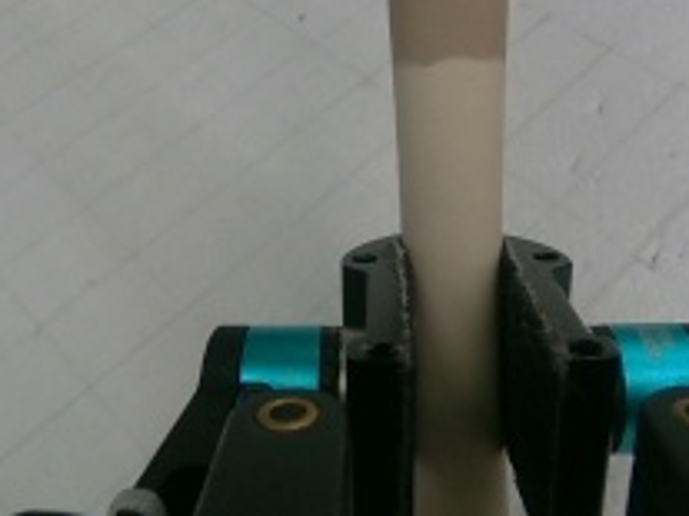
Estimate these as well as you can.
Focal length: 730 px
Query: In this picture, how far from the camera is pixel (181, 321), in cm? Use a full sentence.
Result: Pixel (181, 321) lies at roughly 14.8 cm from the camera.
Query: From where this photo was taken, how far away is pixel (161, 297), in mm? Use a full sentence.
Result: Measured from the camera, pixel (161, 297) is 151 mm away.
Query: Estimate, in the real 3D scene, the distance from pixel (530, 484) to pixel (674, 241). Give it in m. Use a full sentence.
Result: The real-world distance between pixel (530, 484) and pixel (674, 241) is approximately 0.086 m.
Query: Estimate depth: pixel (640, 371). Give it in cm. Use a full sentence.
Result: Pixel (640, 371) lies at roughly 7.5 cm from the camera.
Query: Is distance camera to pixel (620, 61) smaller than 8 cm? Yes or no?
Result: No.
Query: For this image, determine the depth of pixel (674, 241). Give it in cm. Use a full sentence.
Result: The depth of pixel (674, 241) is 14.7 cm.
